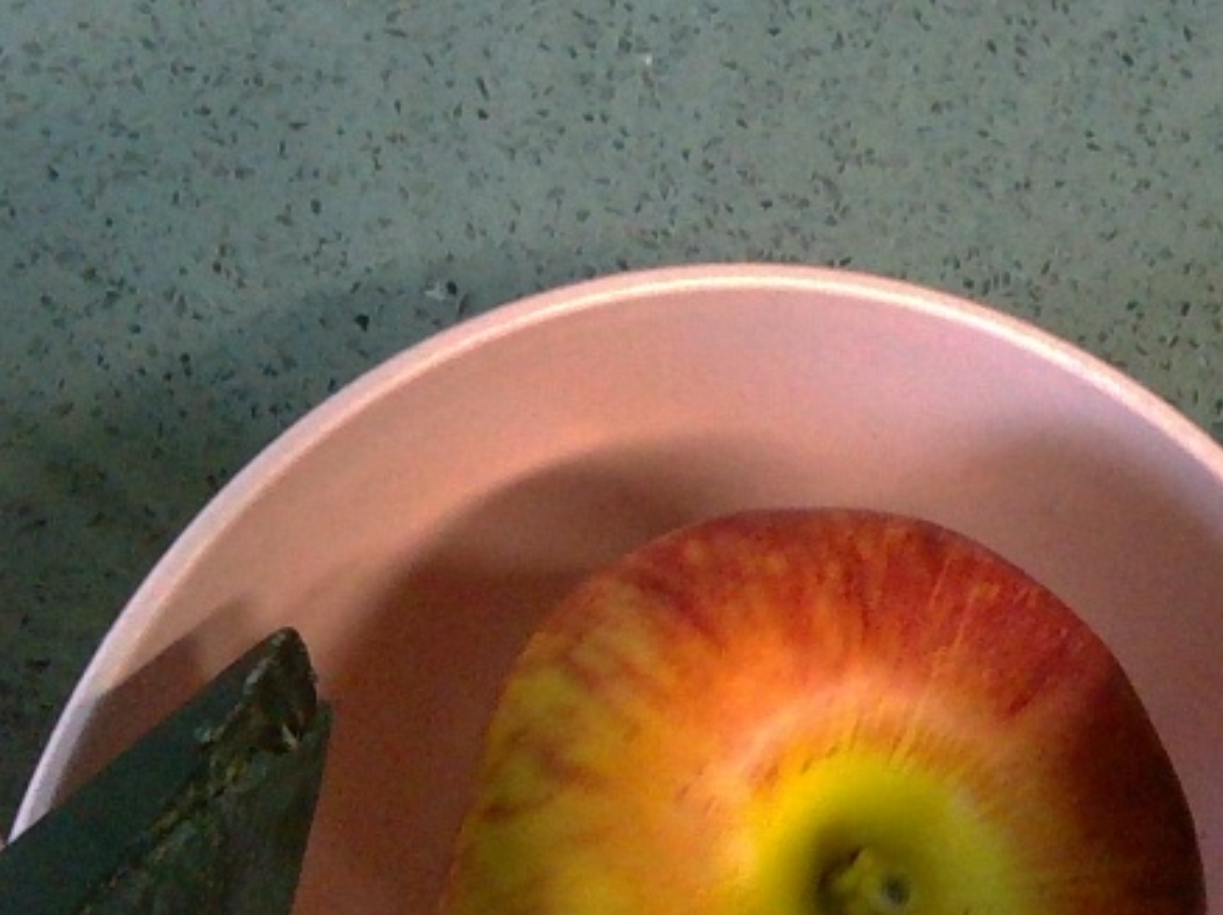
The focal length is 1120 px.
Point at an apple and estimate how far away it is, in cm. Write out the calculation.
Pixel: (829, 801)
Endpoints: (477, 787), (1179, 787)
Apparent span = 1179 − 477 = 702 px
True span ≈ 6.0 cm
Depth = focal length × true span / apparent span = 1120 × 6.0 / 702 = 9.6 cm
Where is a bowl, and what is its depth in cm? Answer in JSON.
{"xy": [583, 421], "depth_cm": 12.5}
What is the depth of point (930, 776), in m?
0.09
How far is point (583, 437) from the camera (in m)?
0.13
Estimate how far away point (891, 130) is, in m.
0.19
